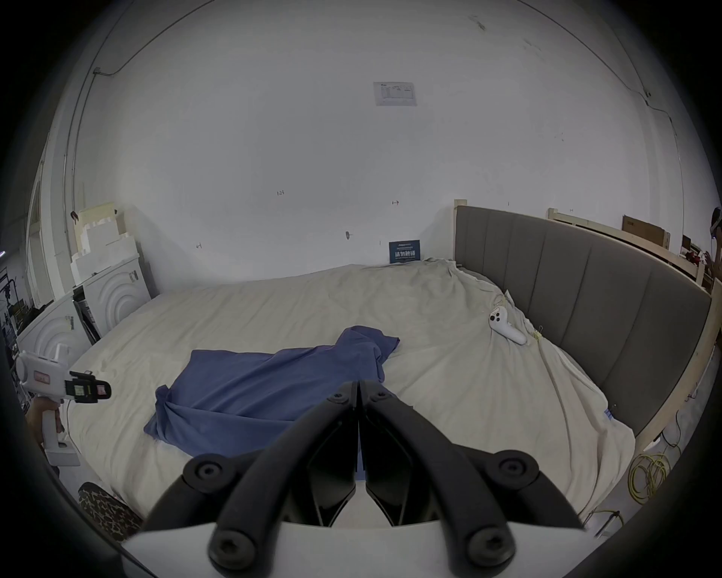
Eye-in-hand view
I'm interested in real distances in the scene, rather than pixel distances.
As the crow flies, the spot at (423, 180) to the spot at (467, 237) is forty centimetres.
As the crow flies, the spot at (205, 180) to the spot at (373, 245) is one hundred eleven centimetres.
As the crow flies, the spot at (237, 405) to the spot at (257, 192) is one hundred six centimetres.
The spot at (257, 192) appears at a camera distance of one hundred one centimetres.
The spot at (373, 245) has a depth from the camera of one hundred sixteen centimetres.
